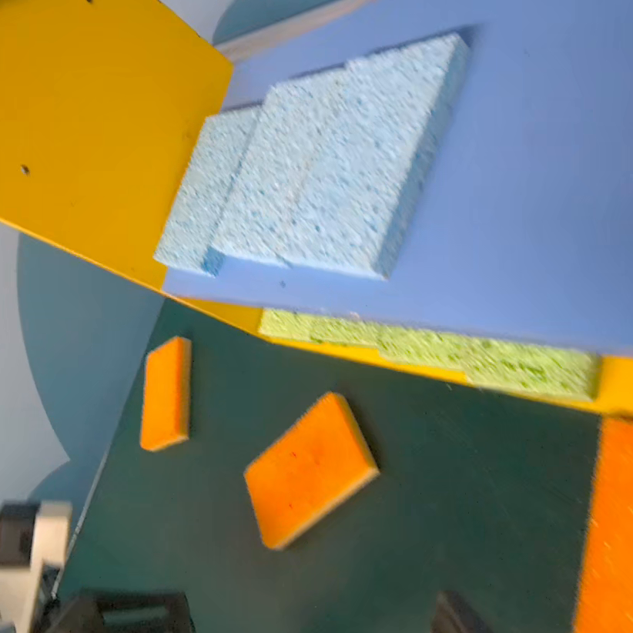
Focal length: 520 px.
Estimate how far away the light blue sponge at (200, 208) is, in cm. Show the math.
True span ≈ 12.7 cm
Endpoints: (184, 270), (225, 113)
Span in the image = √((225 − 184)² + (270 − 113)²) = 162 px
Distance = focal length × true span / span in the image = 520 × 12.7 / 162 = 40.8 cm
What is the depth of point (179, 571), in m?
0.53
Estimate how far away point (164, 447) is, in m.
0.62
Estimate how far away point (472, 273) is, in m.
0.23
